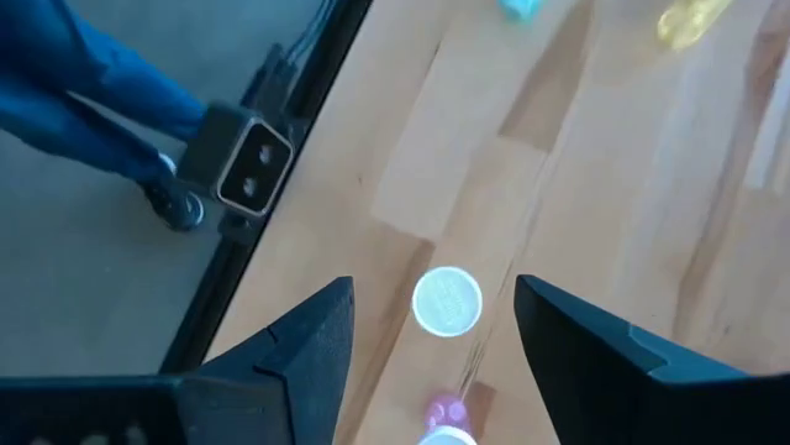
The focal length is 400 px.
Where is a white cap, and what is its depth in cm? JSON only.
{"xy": [448, 296], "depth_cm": 15.3}
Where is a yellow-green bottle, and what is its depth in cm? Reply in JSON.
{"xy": [679, 26], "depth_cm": 22.0}
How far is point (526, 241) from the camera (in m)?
0.211
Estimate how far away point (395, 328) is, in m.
0.210
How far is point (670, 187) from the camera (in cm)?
20.8
